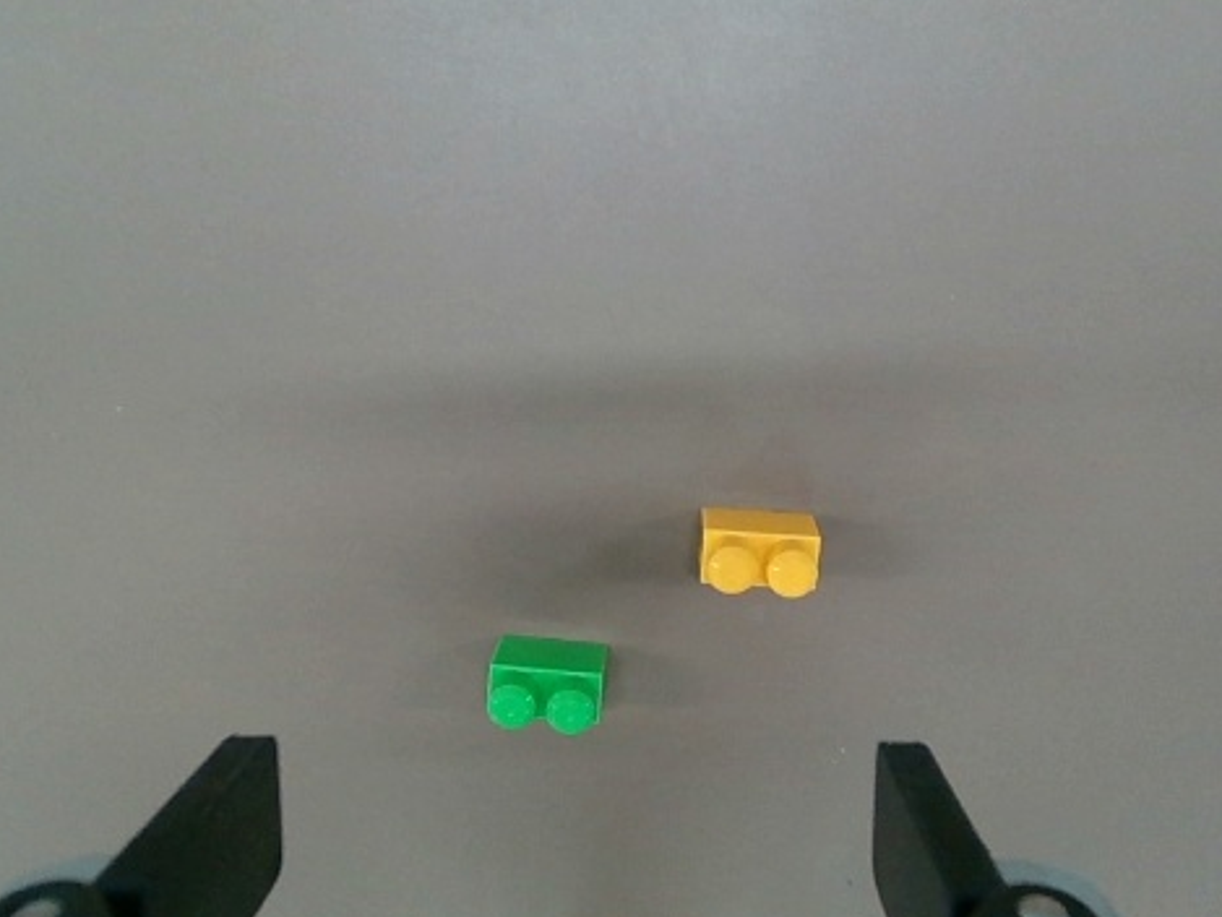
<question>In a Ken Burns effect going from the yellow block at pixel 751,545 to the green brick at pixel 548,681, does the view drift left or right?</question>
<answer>left</answer>
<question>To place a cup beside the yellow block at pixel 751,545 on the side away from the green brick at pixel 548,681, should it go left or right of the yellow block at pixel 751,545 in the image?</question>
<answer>right</answer>
